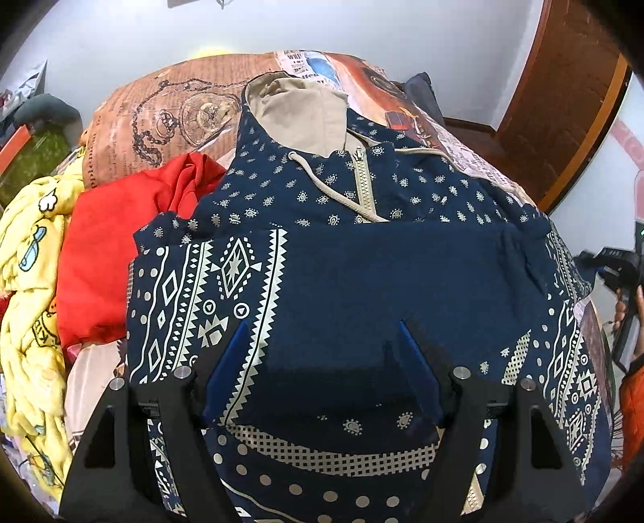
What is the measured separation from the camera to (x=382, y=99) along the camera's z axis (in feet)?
1.413

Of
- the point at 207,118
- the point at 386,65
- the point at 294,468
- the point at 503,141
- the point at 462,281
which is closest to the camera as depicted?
the point at 294,468

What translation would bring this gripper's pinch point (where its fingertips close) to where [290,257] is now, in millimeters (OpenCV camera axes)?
(-23, -37, 50)

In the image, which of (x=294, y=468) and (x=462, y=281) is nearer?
(x=294, y=468)

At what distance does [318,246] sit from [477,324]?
13.8cm

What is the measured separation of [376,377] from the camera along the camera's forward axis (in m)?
0.137

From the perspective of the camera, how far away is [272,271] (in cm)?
17.5

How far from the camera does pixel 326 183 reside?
0.211m

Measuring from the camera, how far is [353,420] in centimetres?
12.3

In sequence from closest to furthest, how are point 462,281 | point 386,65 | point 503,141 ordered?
point 462,281, point 386,65, point 503,141

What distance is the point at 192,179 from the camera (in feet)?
0.877

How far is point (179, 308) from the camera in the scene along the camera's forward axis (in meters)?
0.166

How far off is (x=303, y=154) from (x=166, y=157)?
275 mm

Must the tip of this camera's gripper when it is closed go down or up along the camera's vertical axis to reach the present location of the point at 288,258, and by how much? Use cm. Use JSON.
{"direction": "up", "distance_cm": 3.6}

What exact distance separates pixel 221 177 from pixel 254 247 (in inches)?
7.52

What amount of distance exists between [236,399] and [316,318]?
3.00 inches

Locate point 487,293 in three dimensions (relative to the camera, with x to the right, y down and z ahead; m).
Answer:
(0.139, 0.027, 0.174)

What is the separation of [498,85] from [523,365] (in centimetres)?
211.8

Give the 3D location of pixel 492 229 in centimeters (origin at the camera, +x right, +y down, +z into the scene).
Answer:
(17.4, -3.2, 20.7)

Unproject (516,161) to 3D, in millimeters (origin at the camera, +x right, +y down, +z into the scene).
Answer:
(1511, -771, 1366)

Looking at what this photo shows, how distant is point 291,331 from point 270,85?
1.197 ft

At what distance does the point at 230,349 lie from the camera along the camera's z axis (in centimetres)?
8.9

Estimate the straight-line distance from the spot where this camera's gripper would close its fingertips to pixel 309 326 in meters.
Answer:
0.027

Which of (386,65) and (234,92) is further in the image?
(386,65)

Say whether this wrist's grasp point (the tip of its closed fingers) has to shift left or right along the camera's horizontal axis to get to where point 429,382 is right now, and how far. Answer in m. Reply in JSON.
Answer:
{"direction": "right", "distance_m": 0.036}

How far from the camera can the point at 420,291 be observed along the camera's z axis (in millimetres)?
166

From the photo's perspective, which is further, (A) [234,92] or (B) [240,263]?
(A) [234,92]
